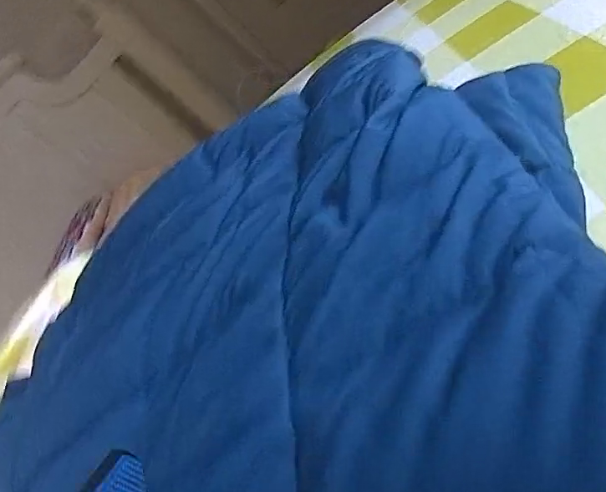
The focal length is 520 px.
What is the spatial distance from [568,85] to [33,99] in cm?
140.6

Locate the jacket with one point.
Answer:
(357, 347)

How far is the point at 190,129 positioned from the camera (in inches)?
52.19

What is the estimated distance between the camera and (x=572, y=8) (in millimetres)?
255

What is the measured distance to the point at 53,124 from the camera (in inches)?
51.57

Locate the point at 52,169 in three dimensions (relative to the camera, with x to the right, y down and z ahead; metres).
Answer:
(-0.734, -0.241, 1.389)

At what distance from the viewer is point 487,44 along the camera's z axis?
297 mm

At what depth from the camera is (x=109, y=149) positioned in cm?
135.2

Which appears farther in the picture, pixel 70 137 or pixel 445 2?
pixel 70 137

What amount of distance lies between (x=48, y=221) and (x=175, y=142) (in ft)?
1.690

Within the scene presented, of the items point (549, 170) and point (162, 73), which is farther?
point (162, 73)

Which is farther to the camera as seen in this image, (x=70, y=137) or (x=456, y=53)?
(x=70, y=137)

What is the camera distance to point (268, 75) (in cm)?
126.3

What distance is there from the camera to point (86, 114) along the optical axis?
129.3cm

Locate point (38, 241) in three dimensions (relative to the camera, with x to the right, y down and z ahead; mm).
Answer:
(-860, -36, 1537)

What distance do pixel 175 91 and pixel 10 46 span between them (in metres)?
0.515

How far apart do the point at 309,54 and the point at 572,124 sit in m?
1.138

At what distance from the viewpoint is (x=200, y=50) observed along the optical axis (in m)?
1.235
